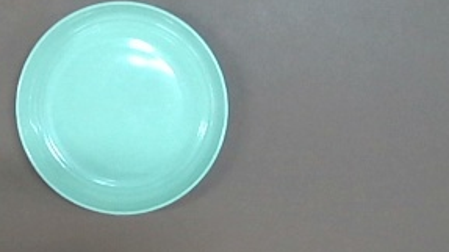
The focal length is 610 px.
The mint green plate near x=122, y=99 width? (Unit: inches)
The width across the mint green plate near x=122, y=99 works out to 7.8 in.

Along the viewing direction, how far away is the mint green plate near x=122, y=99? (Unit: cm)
Measured from the camera, the mint green plate near x=122, y=99 is 58.5 cm away.

